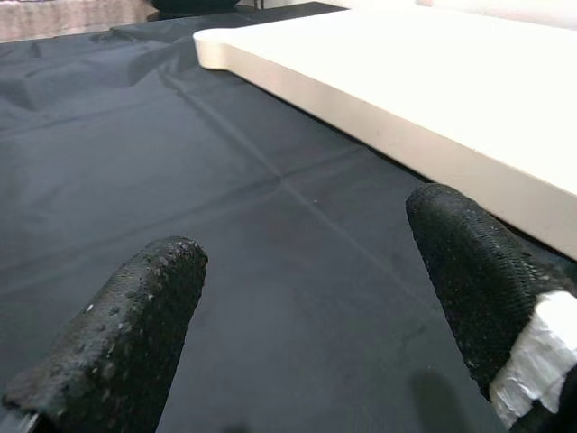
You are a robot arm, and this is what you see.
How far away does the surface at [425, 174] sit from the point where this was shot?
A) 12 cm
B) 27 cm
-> B)
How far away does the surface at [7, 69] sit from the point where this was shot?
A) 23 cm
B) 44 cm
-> B)
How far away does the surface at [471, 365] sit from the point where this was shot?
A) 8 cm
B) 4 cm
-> A)
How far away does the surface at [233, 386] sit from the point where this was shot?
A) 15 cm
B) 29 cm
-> A)
